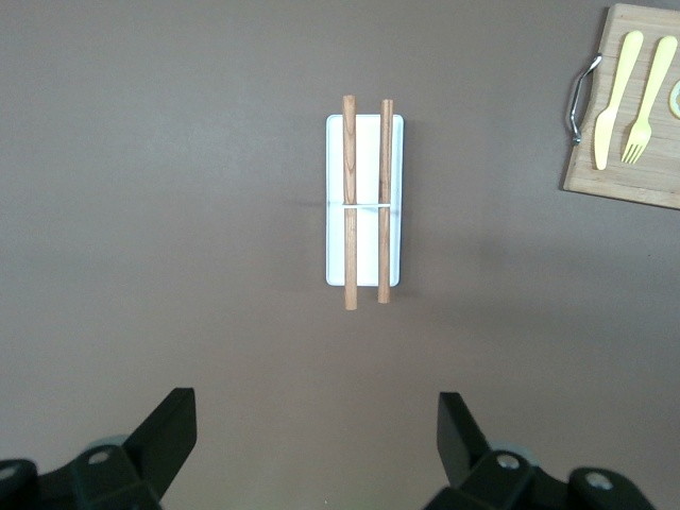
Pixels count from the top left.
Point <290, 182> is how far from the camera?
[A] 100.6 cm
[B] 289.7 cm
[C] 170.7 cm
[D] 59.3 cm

D

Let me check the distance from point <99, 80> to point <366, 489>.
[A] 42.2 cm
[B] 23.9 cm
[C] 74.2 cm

C

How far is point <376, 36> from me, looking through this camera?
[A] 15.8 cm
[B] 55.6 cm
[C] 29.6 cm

B

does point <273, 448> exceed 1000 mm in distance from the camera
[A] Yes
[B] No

B

